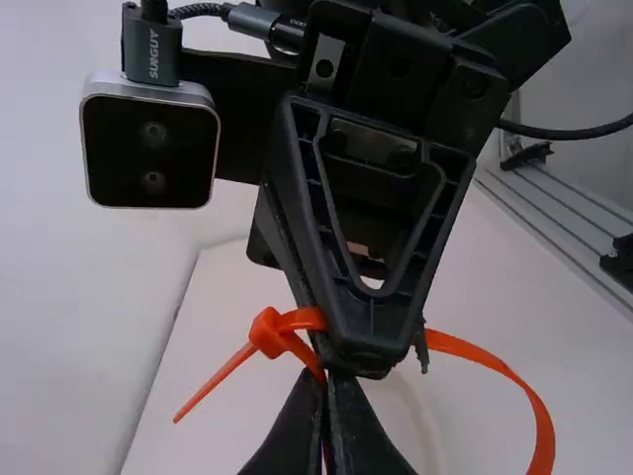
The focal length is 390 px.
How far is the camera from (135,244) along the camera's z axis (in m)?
0.723

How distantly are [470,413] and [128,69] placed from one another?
0.457m

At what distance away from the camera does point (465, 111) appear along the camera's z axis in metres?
0.120

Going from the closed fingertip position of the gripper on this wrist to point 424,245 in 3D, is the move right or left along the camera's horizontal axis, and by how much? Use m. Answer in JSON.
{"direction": "right", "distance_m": 0.025}

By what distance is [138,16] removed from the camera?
0.116 meters

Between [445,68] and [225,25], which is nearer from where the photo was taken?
[445,68]

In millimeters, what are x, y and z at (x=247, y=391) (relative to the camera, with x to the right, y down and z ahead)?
(-111, 214, 550)

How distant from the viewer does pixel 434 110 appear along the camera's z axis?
121 mm

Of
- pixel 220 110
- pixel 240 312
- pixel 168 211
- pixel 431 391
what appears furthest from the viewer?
pixel 168 211

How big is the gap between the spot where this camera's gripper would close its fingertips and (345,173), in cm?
6.1

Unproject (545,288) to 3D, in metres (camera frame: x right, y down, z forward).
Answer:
(0.320, 0.068, 0.556)

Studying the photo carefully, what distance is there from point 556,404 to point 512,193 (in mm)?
453

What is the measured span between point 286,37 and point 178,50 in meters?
0.051

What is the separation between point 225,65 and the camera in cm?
13.5

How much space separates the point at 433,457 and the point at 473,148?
14.90 inches

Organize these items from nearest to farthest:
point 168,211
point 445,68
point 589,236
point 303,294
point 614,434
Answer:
point 303,294, point 445,68, point 614,434, point 589,236, point 168,211

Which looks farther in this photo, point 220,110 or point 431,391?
point 431,391

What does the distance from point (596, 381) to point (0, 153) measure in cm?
76.4

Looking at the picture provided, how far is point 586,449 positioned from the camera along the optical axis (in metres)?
0.370

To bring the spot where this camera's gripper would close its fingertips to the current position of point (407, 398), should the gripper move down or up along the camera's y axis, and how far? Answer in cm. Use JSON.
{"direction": "down", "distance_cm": 15.2}

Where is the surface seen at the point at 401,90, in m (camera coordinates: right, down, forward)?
(0.024, -0.048, 0.123)

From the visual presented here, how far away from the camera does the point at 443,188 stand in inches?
4.48

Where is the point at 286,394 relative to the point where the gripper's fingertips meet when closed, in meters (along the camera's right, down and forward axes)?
(-0.053, 0.174, 0.431)

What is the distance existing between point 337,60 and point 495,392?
0.440m

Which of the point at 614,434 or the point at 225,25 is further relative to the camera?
the point at 225,25

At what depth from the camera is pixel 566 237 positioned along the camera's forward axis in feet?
1.975

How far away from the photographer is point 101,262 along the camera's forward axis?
2.004 feet
